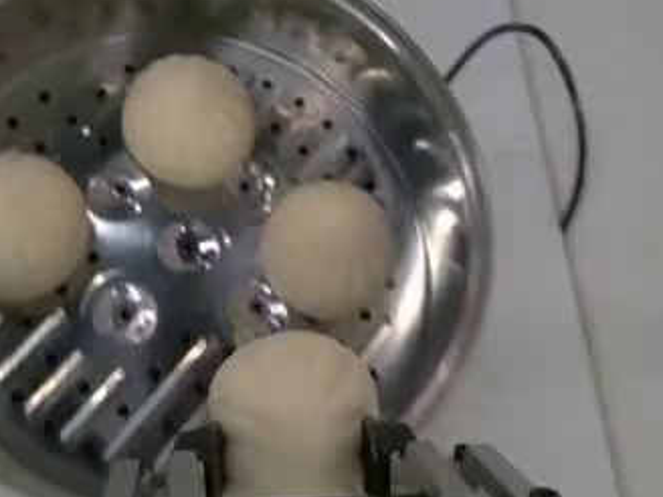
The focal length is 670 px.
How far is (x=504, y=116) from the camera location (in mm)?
650

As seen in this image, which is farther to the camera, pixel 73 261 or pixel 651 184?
pixel 651 184

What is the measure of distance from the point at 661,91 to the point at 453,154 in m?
0.46

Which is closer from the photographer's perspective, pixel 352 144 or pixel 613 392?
pixel 352 144

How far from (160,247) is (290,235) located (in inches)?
2.94

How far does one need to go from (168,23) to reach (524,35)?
0.41m

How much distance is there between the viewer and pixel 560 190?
62.9 cm

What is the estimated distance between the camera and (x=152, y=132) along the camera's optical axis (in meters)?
0.35

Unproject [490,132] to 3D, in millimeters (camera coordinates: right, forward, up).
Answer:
(144, 641, 106)

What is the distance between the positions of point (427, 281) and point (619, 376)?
0.979 ft

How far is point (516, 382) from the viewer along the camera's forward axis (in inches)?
22.25

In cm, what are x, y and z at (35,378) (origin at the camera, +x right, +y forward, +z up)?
(-15.3, 32.5, -6.7)

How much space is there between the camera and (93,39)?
0.39 metres

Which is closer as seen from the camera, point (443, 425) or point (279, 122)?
point (279, 122)

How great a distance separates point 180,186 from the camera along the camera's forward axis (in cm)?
37.3

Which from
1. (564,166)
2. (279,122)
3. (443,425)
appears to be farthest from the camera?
(564,166)

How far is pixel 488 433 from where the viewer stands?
0.54 m

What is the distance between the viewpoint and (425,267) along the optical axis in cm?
36.6

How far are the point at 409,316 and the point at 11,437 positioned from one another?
0.700 feet

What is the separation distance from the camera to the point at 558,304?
0.60 metres

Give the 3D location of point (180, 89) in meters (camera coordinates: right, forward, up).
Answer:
(-0.081, 0.351, 0.084)

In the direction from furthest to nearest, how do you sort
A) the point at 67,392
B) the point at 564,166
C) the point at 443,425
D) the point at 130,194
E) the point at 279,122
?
the point at 564,166
the point at 443,425
the point at 279,122
the point at 130,194
the point at 67,392

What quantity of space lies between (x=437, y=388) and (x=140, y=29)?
267mm
